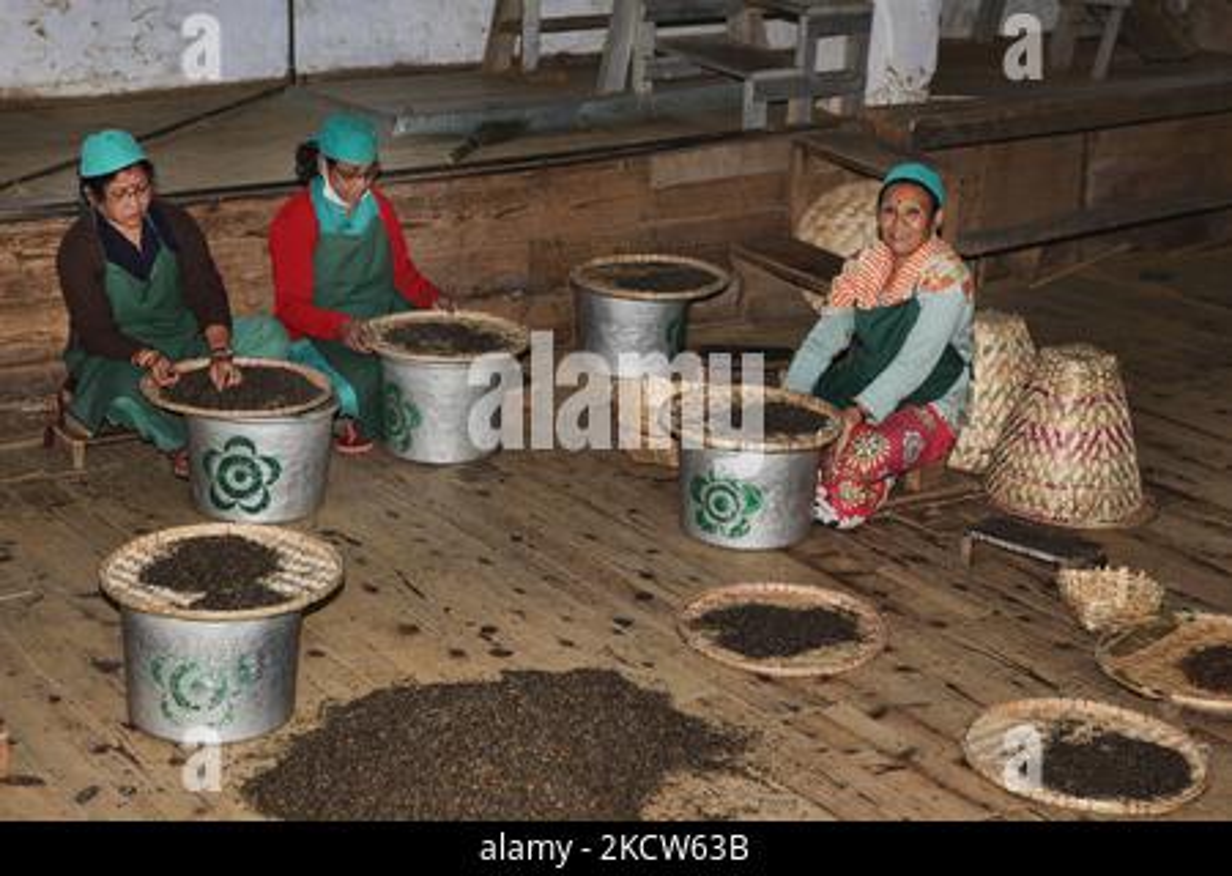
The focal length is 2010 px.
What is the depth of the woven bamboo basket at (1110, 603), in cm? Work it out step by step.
Endpoints: (1060, 596), (1164, 592)
True size ≈ 32.2 cm
Apparent size = √((1164 − 1060)² + (596 − 592)²) = 104 px
Depth = focal length × true size / apparent size = 2010 × 32.2 / 104 = 622.3 cm
